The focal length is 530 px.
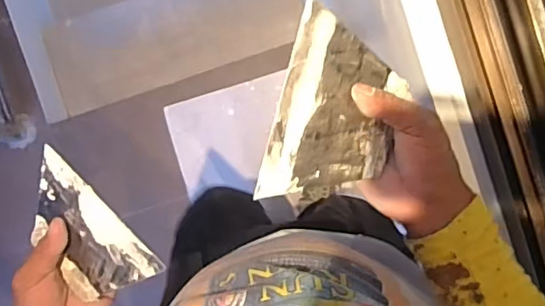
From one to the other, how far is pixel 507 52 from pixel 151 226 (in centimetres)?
121.6

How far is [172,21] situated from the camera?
1720 millimetres

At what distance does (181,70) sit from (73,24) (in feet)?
1.195

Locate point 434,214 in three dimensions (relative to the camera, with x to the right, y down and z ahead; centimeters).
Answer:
(12.4, 4.7, 40.2)

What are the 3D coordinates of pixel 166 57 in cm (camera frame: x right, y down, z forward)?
(-34.3, -31.0, 173.6)

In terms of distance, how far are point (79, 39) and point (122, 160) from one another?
0.450m

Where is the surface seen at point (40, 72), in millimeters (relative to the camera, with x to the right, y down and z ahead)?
(-696, -241, 1626)

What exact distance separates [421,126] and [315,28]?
0.347 ft

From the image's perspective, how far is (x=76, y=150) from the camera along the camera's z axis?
1538mm

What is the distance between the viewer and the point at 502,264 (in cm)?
39.6

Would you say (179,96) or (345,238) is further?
(179,96)

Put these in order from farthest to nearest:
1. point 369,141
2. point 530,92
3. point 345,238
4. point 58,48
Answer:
point 58,48 → point 345,238 → point 530,92 → point 369,141

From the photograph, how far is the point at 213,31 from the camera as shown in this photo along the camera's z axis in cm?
172.2

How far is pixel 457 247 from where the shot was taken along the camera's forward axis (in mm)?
401

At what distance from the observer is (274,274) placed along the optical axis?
0.391m

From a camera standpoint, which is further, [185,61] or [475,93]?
[185,61]

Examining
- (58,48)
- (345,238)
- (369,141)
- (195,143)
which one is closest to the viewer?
(369,141)

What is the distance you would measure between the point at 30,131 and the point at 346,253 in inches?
52.68

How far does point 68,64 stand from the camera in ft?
5.568

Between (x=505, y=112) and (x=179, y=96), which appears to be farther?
(x=179, y=96)

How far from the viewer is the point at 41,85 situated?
160.3cm

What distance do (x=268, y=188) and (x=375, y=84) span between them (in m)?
0.116

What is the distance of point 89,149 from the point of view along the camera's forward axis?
1.539 m
